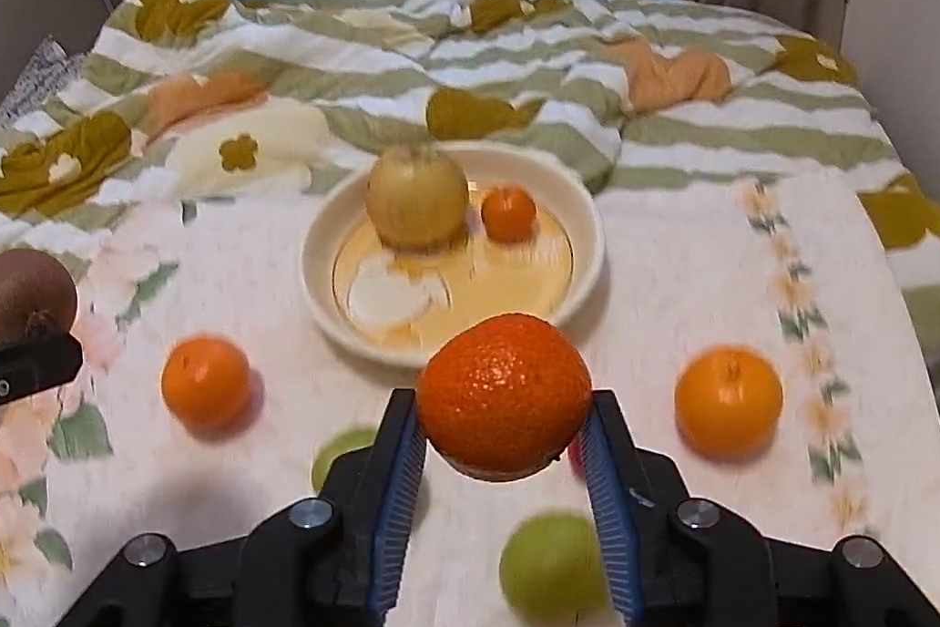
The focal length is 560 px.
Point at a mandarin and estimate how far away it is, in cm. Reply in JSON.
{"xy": [505, 391], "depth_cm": 10.4}
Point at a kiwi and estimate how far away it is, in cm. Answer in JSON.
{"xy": [20, 296], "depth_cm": 13.8}
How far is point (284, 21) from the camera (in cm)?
98.0
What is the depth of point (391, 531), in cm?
7.5
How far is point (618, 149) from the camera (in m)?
0.79
